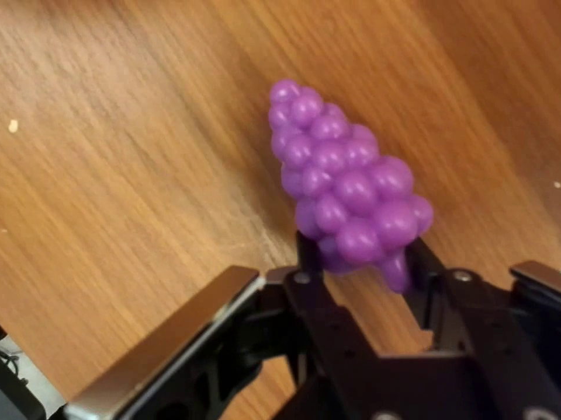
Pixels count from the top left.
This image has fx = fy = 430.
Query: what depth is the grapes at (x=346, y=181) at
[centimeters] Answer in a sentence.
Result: It's about 14.5 centimeters away.
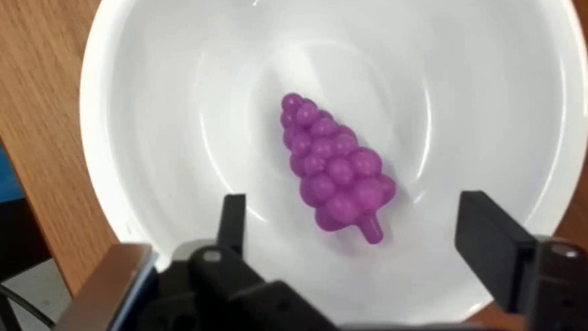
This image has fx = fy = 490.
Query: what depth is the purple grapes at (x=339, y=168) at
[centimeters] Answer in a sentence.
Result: It's about 23.8 centimeters away.
